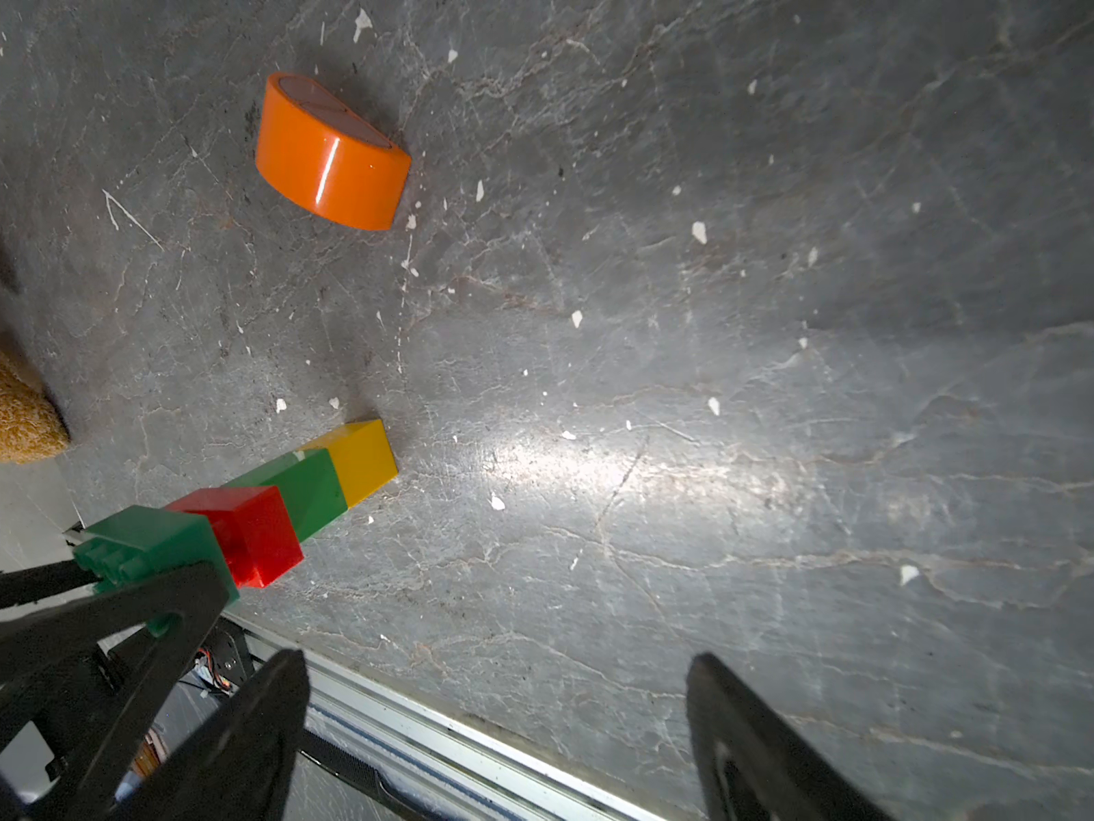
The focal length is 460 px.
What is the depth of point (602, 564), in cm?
21.3
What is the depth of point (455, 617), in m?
0.277
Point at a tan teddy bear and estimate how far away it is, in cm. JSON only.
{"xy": [27, 434], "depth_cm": 47.4}
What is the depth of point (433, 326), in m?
0.219
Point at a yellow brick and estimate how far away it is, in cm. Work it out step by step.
Location: (355, 442)
Endpoints: (335, 429), (378, 487)
Size in pixels = √((378 - 335)² + (487 - 429)²) = 72 px
Physical size ≈ 3.6 cm
Depth = focal length · physical size / size in pixels = 460 · 3.6 / 72 = 23.0 cm
